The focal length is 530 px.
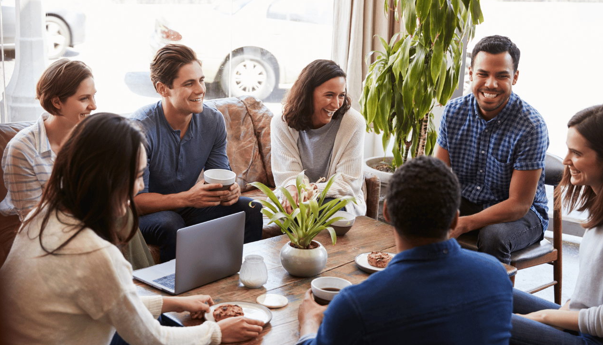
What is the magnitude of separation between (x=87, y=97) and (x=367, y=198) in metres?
1.60

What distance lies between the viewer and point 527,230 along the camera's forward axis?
2415 mm

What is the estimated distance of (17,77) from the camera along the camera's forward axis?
2745 millimetres

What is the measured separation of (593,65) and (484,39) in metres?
1.73

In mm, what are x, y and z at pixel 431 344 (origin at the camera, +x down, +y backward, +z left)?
(316, -975, -239)

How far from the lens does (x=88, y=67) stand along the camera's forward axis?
219cm

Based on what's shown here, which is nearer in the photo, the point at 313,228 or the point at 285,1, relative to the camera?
the point at 313,228

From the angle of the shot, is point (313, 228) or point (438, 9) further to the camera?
point (438, 9)

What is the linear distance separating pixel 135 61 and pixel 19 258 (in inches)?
94.4

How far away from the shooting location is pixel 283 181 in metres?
2.74

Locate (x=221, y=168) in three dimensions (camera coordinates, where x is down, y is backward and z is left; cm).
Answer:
(-2, -273, 41)

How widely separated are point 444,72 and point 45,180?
7.09 ft

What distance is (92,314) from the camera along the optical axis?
1.14 m

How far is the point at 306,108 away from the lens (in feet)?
9.02

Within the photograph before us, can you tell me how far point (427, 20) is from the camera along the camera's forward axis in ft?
9.65

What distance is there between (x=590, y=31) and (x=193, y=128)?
290 centimetres

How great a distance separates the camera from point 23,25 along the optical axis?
269cm

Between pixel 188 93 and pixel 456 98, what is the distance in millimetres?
1344

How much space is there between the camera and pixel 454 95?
4.13 metres

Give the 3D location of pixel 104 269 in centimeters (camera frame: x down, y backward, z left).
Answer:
(21, -112, 42)

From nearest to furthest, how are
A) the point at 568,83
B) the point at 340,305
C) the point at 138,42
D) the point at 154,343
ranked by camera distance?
the point at 340,305, the point at 154,343, the point at 138,42, the point at 568,83

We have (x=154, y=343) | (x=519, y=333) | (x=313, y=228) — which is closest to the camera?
(x=154, y=343)

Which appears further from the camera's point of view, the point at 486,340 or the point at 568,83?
the point at 568,83
